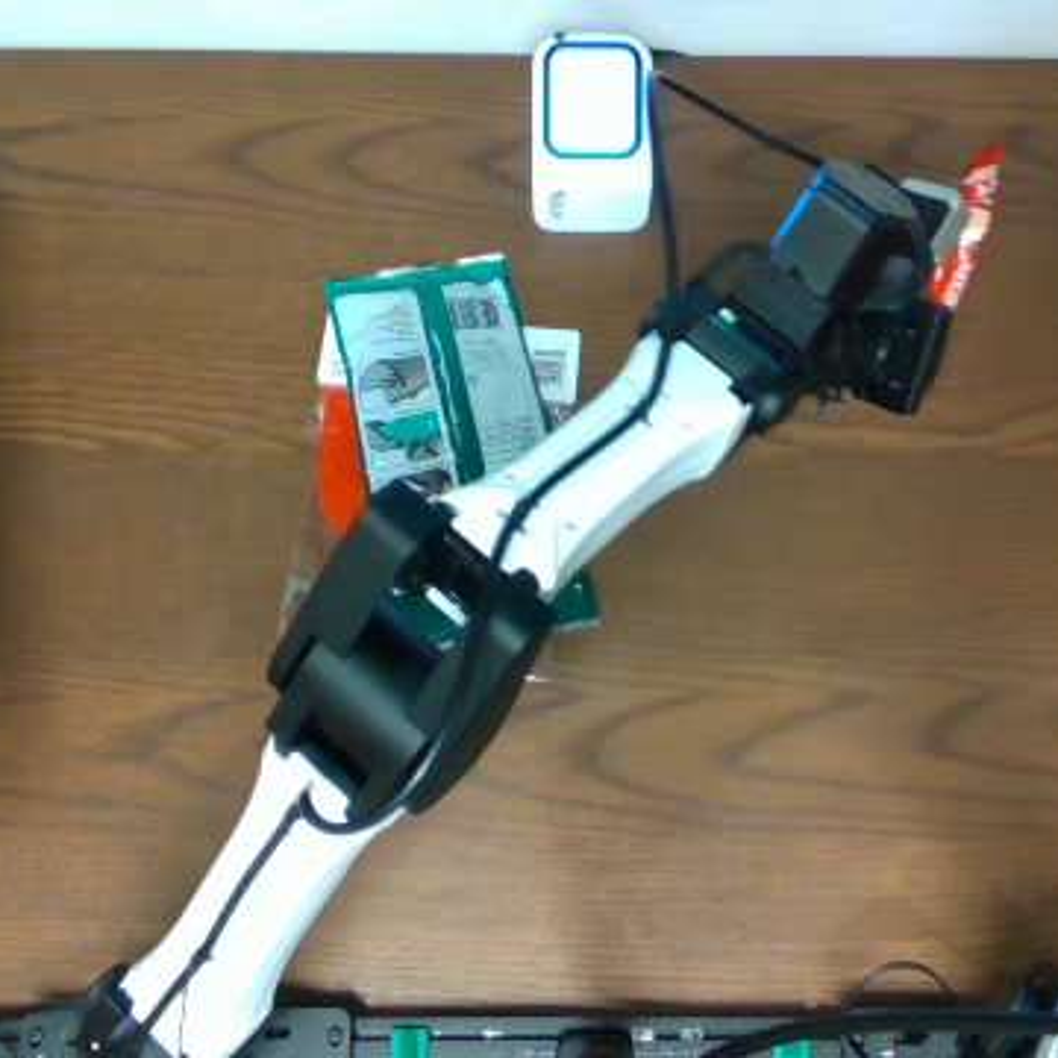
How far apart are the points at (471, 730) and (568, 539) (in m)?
0.090
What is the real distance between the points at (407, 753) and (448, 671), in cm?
4.6
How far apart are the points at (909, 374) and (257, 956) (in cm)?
48.1
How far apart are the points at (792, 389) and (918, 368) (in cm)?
14.6
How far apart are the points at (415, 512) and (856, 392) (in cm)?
36.7
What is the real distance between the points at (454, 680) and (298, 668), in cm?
7.8
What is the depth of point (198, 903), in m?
0.639
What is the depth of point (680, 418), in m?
0.627
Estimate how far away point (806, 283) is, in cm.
69.2
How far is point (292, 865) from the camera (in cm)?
60.8
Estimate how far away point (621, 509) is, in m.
0.607
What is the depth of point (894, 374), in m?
0.793
